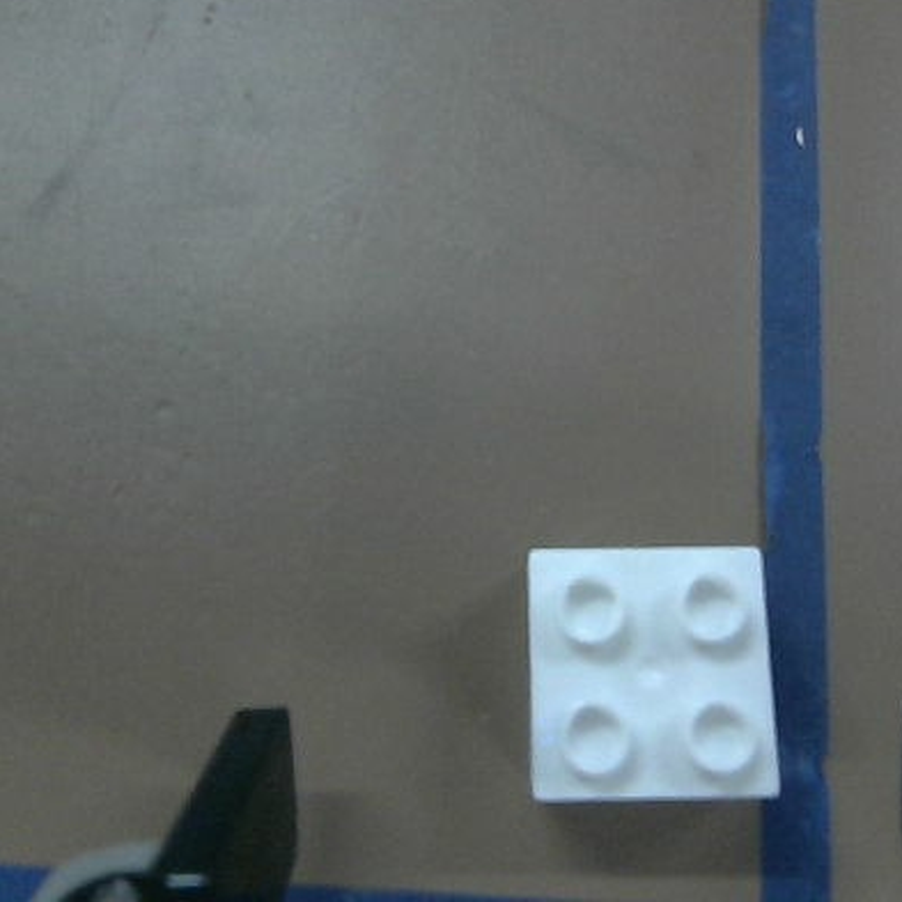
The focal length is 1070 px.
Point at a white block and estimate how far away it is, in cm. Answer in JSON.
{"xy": [650, 639], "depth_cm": 14.0}
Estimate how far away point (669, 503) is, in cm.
16.6
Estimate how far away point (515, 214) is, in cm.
18.0
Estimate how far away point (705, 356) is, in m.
0.173
